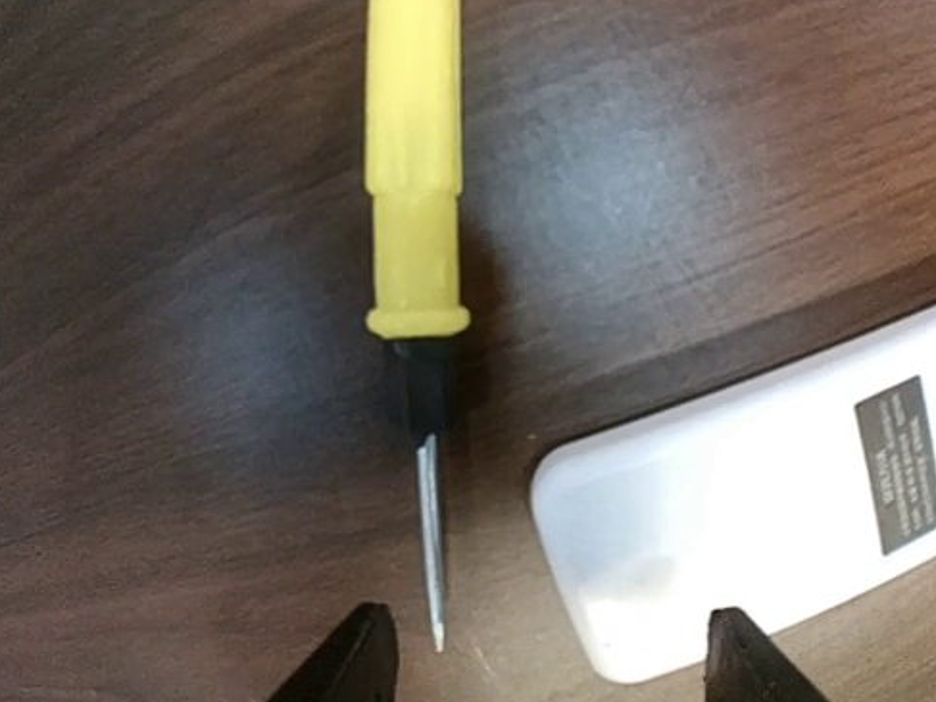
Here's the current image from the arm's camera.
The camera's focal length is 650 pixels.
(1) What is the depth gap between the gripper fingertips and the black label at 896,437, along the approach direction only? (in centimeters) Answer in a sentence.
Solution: The along-axis distance from the fingertips to the black label at 896,437 works out to 3.2 cm.
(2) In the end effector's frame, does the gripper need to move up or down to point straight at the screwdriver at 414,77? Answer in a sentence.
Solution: In the gripper frame, the vertical direction toward the screwdriver at 414,77 is up.
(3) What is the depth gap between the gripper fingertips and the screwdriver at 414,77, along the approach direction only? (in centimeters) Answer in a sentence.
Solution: The along-axis distance from the fingertips to the screwdriver at 414,77 works out to 5.3 cm.
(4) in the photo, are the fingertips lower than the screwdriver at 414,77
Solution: Yes.
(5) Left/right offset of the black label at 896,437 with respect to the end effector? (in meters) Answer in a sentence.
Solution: For the fingers to line up with the black label at 896,437, the hand should shift 0.070 m right.
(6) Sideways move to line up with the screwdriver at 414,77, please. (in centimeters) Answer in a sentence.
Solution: Measured left/right from the fingertips, the screwdriver at 414,77 sits 2.5 cm left.
